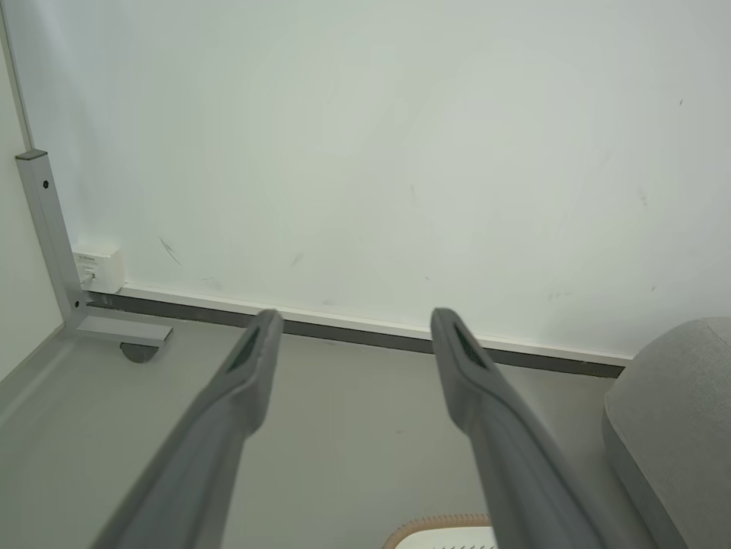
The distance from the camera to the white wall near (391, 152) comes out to 65.5 cm.
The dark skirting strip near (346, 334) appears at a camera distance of 84.2 cm.
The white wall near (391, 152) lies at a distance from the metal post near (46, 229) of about 57.1 cm.
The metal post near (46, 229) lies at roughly 54.2 cm from the camera.
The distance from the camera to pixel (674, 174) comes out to 67.8 cm.
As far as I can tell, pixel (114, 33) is 55.9 cm from the camera.
